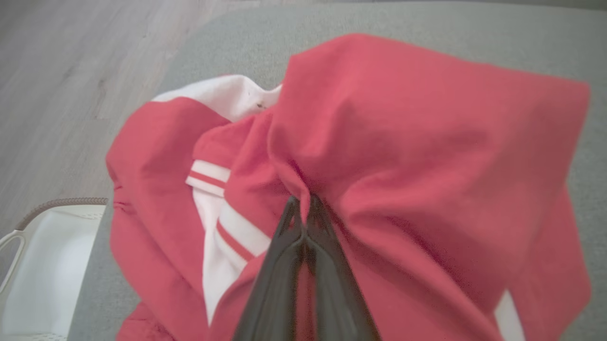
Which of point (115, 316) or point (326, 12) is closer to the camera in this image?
point (115, 316)

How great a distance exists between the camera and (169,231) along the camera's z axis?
0.103 metres

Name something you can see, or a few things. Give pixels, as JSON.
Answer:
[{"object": "white basket", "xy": [42, 264]}]

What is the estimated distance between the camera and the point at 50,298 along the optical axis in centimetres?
37.4

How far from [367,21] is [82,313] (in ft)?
1.111

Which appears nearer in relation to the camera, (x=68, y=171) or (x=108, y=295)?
(x=108, y=295)

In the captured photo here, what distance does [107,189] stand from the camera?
0.589 m

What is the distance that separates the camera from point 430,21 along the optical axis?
0.731 feet

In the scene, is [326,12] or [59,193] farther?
[59,193]

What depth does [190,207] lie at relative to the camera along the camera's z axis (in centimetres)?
11.7

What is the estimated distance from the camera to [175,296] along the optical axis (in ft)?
0.310

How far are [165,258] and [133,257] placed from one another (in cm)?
1.6

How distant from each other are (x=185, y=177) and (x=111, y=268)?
8.9 centimetres

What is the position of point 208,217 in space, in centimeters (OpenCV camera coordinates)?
(-4.7, 1.8, 11.5)

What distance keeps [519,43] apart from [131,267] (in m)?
0.334

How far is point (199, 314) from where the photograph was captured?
0.094m

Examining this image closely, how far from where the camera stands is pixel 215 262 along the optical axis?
9.8cm

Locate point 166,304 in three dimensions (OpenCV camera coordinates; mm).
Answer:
(-56, 51, 93)
